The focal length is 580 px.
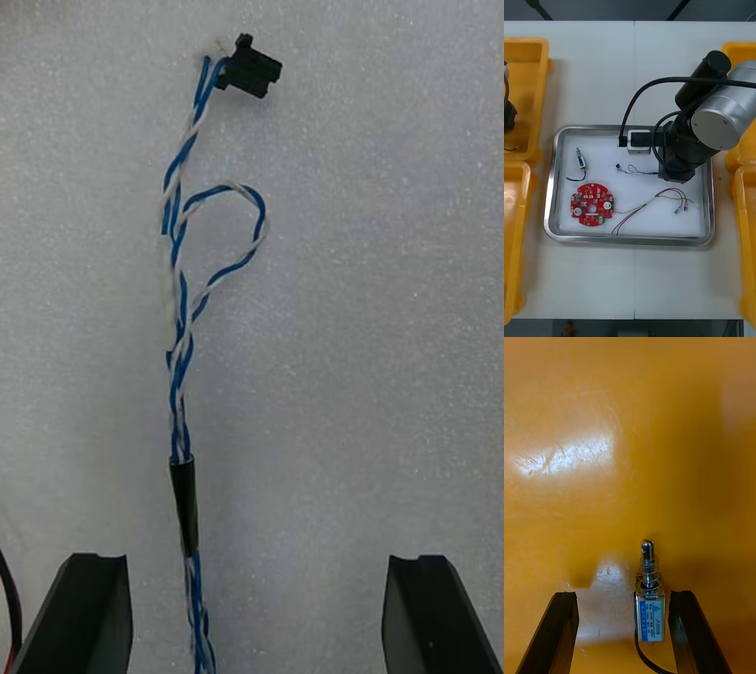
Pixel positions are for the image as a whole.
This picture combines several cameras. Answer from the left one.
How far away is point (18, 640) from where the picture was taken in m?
0.13

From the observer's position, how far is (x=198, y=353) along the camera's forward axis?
125 mm

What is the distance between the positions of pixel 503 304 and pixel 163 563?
0.305 feet

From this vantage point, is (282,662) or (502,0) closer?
(502,0)

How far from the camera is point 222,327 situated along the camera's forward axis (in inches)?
4.87

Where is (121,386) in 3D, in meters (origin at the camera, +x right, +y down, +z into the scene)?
(-0.028, 0.010, 0.126)

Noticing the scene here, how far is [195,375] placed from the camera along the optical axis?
0.12 m

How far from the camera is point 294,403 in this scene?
0.411 ft

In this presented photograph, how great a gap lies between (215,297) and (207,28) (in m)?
0.06

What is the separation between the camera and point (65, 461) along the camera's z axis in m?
0.13

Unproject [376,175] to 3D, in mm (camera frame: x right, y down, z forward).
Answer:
(26, -34, 118)

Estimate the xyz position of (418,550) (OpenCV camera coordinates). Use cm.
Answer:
(3.7, 4.7, 13.0)

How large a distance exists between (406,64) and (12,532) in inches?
5.21

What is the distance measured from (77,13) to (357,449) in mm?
110

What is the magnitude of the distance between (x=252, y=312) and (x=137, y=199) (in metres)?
0.03

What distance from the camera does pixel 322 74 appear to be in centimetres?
11.5

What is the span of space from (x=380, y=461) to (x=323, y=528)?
0.02m

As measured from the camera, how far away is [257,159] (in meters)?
0.12

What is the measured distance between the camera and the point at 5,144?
12.0 cm
